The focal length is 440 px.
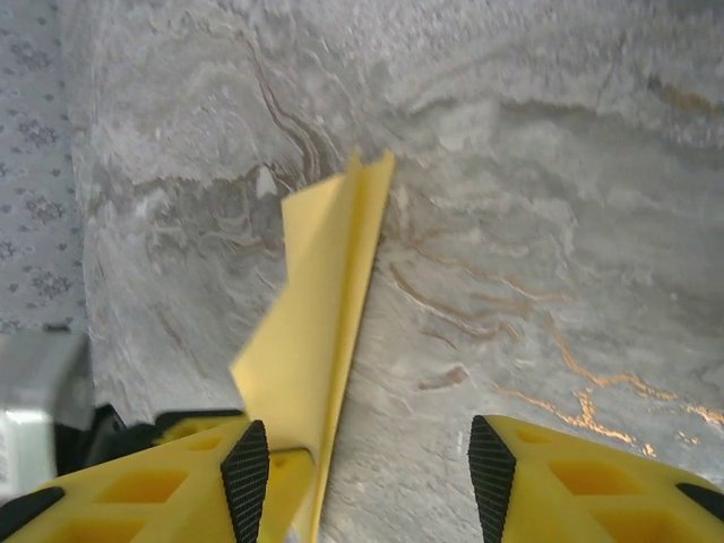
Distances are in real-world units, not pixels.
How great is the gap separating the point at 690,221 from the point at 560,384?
5.7 centimetres

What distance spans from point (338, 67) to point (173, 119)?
0.658 feet

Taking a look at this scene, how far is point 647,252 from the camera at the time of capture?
114 mm

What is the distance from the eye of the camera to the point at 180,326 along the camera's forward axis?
0.365 m

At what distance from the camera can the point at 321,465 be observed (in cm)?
21.1

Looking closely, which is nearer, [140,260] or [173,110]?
[173,110]

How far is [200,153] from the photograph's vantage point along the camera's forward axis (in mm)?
309

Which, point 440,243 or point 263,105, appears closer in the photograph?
point 440,243

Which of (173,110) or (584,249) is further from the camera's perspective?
(173,110)

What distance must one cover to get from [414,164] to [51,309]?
0.689 m

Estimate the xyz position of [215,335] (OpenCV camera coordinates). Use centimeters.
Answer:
(-10.6, 4.5, 31.5)

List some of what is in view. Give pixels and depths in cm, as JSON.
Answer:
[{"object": "paper plane", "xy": [329, 283], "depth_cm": 18.0}]

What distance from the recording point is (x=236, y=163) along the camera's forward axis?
0.889 ft

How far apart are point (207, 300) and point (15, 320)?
49.0cm

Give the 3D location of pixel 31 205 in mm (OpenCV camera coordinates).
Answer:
(-487, -98, 640)

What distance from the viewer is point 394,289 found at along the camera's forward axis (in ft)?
0.596

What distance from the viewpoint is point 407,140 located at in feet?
0.558

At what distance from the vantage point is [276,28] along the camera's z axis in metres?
0.229
